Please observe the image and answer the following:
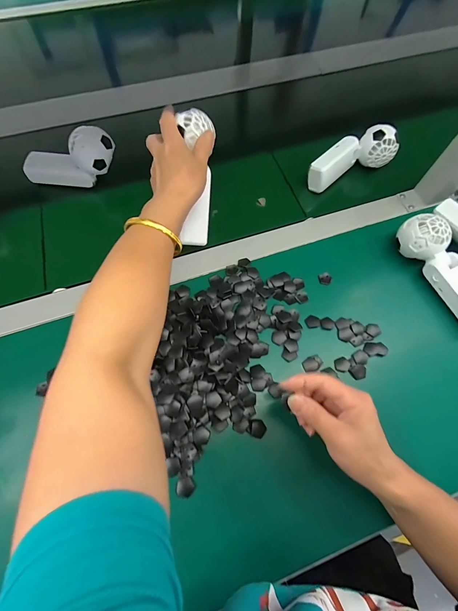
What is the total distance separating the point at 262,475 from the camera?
1.168ft

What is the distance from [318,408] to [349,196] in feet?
1.429

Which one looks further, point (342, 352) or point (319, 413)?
point (342, 352)

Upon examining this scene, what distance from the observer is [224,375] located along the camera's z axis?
13.20 inches

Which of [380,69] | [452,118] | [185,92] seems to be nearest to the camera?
[452,118]

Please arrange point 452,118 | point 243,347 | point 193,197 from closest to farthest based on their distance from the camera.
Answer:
point 193,197
point 243,347
point 452,118

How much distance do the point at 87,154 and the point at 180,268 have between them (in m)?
0.280

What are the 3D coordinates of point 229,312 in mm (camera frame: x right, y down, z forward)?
(1, 9, 376)

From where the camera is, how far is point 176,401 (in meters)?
0.320

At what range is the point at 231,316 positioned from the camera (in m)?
0.373

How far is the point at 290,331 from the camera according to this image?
1.214 feet

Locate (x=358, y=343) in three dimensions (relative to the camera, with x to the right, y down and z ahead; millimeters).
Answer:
(169, 49, 366)

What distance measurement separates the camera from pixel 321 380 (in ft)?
0.906

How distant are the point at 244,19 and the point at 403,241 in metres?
0.953

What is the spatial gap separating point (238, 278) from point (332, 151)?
0.267 meters

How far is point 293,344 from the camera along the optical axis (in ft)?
1.199

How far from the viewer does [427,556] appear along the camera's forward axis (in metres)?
0.272

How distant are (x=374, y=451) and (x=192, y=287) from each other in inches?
10.98

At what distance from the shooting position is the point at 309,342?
368mm

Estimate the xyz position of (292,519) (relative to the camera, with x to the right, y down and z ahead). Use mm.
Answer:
(75, 253, 333)

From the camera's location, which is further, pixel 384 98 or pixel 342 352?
pixel 384 98

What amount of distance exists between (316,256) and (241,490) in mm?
396
